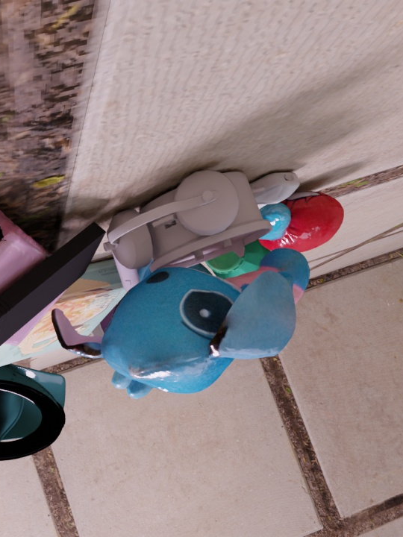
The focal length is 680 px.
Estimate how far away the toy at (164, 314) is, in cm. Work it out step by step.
Opposite edges: (71, 351), (306, 259)
True span ≈ 20.9 cm
Span in pixels = sqrt((306 - 71)^2 + (351 - 259)^2) = 252 px
Distance from the camera = focal length * true span / span in pixels = 680 * 20.9 / 252 = 56.4 cm
